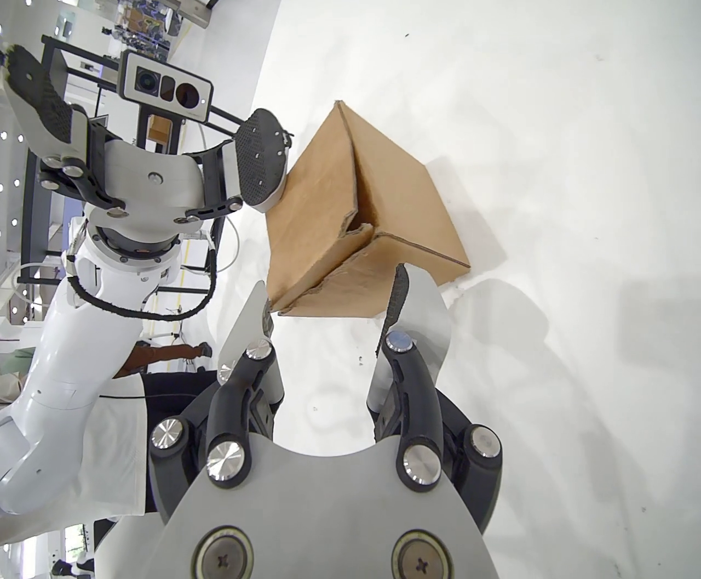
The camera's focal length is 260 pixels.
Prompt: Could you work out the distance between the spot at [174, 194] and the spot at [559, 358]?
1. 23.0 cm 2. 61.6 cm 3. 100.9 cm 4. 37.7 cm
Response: 1

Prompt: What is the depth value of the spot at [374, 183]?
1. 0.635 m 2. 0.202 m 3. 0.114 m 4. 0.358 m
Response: 3

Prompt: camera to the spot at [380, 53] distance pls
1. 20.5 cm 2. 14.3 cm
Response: 1

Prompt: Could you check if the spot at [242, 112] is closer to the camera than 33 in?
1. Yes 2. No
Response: 2

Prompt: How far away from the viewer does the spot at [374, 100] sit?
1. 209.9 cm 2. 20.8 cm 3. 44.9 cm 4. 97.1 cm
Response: 2

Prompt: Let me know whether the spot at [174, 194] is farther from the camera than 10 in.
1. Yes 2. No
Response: 2

